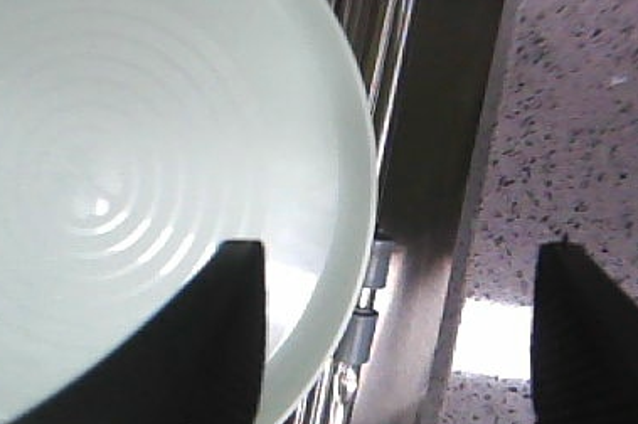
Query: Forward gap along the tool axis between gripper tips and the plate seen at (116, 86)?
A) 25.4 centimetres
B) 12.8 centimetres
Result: B
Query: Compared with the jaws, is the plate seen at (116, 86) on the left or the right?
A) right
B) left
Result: B
